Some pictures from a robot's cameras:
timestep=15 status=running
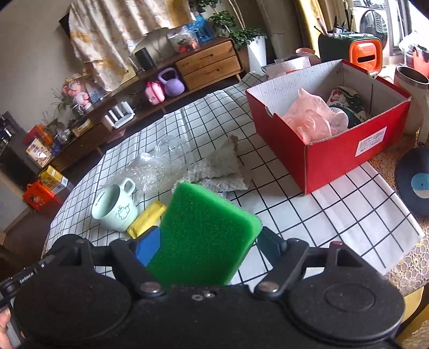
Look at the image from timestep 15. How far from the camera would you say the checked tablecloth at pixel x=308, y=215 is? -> about 10.7 in
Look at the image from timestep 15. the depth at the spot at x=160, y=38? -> about 57.7 in
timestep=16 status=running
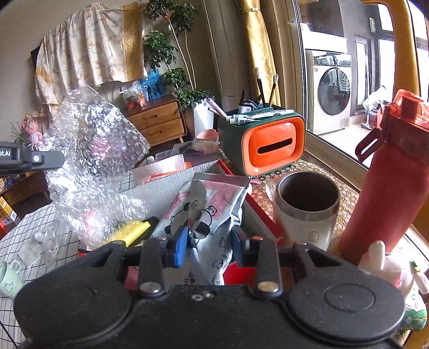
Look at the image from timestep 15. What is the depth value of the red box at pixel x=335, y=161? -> about 9.7 in
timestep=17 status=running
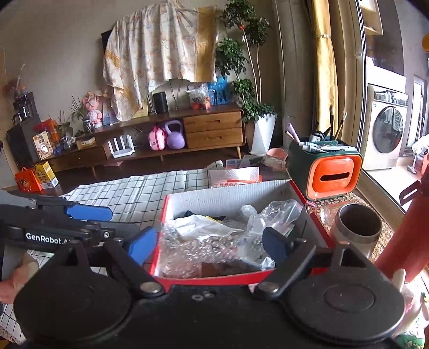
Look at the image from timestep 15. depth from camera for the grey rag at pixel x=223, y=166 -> about 13.5 in
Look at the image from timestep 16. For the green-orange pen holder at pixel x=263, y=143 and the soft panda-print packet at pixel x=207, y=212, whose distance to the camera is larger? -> the green-orange pen holder
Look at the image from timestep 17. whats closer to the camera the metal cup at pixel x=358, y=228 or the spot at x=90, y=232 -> the spot at x=90, y=232
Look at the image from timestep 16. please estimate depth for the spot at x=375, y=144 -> about 6.8 in
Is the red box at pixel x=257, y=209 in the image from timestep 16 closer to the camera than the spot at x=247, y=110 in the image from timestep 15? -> yes
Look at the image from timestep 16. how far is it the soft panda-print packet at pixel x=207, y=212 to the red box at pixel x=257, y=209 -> about 5.3 in
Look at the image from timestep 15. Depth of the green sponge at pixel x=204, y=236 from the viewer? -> about 4.5 in
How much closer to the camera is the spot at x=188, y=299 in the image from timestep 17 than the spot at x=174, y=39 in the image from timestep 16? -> 50.3 in
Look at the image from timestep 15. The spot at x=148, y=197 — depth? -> about 16.8 in
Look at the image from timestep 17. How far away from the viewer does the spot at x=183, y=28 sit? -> about 54.8 in
